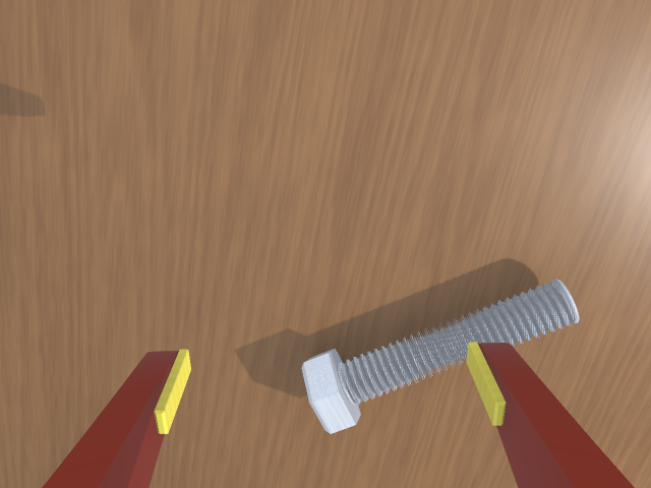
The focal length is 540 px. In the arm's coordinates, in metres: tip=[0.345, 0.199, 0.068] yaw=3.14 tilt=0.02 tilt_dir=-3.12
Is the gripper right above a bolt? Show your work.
Bolt: at (409, 362)
Going straight down, the gripper lands at: (318, 191)
Offset right in the image ≈ 0.035 m
Offset up in the image ≈ -0.068 m
Image right, in the arm's axes = (cos(yaw), sin(yaw)) = (cos(3.14), sin(3.14)) = (-1.000, 0.002)
Image up, in the arm's axes = (-sin(yaw), cos(yaw)) = (-0.002, -1.000)
Move = offset right × image right + offset up × image up = 0.035 × (-1.000, 0.002) + (-0.068) × (-0.002, -1.000) = (-0.035, 0.068) m
New position = tip + move = (0.345, 0.199) + (-0.035, 0.068) = (0.310, 0.267) m
Distance to move = √((-0.035)² + 0.068²) = 0.076 m
Lined up (within 0.02 m)? 0.076 ≥ 0.02, so no
